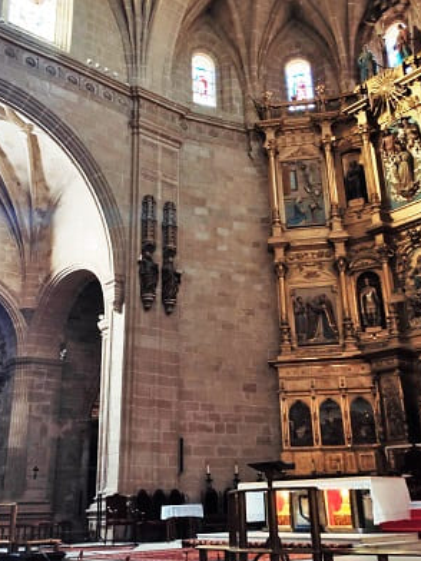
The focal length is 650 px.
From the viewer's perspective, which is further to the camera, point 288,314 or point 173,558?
point 288,314

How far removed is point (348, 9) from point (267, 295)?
962cm

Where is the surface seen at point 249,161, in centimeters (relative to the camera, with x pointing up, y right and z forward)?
(357, 117, 1906)

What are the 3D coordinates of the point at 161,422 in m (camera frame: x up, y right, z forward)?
(-3.17, -1.10, 14.65)

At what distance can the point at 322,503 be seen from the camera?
10.1 metres

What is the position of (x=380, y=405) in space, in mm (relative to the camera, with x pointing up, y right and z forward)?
(-3064, 4167, 16046)

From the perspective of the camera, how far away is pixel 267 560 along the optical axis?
8.70 metres

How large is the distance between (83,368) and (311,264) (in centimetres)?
720

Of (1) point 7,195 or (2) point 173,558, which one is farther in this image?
(1) point 7,195

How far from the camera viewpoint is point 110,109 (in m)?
16.3

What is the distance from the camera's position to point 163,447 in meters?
14.6

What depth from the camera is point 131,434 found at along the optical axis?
46.2ft

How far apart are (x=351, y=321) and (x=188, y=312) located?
4.33 metres

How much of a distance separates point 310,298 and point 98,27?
9.27 metres

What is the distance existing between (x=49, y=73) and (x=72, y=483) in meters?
10.7

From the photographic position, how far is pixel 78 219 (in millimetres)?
17256

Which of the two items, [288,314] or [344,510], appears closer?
[344,510]

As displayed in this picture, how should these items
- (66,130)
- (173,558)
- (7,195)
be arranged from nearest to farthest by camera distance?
(173,558)
(66,130)
(7,195)

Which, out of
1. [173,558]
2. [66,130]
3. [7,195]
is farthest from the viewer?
[7,195]

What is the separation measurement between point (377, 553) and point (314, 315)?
12.3 metres

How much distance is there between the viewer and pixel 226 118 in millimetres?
19316

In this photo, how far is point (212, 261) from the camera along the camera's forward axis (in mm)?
17373

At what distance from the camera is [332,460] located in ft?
52.0
